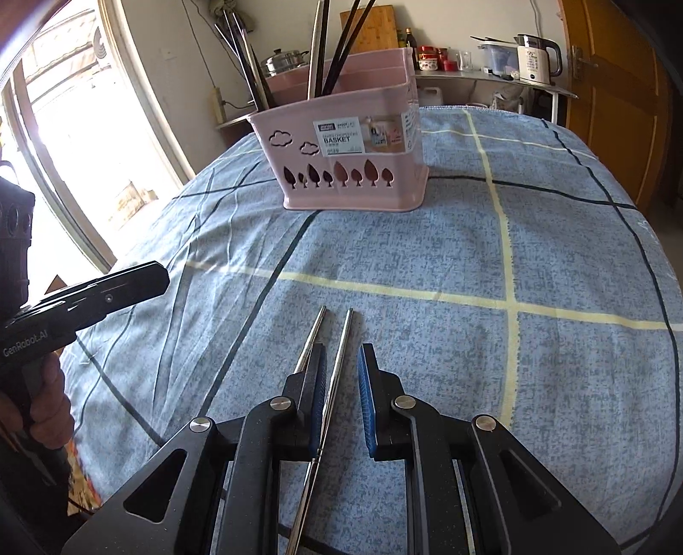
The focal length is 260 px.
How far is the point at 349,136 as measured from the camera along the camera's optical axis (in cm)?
18.2

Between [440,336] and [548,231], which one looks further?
[548,231]

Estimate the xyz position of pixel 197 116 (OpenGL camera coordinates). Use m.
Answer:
(-0.771, 0.924, -1.046)

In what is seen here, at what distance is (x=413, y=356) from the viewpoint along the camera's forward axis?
5.26 inches

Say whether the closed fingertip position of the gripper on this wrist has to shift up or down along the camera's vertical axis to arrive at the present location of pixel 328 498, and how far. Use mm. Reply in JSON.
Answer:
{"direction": "down", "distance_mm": 65}

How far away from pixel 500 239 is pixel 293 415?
17.9 centimetres

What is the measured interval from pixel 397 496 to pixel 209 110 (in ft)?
5.461

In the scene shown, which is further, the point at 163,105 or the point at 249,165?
the point at 163,105

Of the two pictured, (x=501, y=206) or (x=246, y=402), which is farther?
(x=501, y=206)

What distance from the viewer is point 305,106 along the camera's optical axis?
16.9 cm

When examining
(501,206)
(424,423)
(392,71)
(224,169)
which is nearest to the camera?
(424,423)

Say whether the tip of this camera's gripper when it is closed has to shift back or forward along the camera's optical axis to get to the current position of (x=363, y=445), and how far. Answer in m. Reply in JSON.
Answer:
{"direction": "back", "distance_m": 0.019}

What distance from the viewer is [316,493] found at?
9.8 cm

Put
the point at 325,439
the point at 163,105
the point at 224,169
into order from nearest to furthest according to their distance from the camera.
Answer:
1. the point at 325,439
2. the point at 224,169
3. the point at 163,105

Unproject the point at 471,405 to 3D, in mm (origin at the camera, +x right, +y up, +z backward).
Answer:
(65, -58, -108)

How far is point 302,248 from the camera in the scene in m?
0.211

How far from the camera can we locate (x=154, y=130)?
91.8 centimetres

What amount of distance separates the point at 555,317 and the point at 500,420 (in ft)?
0.239

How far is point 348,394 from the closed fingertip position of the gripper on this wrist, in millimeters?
20

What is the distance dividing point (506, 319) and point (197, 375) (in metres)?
0.202

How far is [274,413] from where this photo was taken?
0.072 metres

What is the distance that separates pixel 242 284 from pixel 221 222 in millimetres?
115

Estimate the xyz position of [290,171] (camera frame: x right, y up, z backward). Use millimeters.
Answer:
(-48, 111, -234)

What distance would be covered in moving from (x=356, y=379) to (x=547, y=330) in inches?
4.55

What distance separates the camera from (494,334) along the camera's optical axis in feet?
0.415

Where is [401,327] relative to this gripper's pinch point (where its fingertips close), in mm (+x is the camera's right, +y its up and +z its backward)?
(34, 13, -17)

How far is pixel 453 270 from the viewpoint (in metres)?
0.161
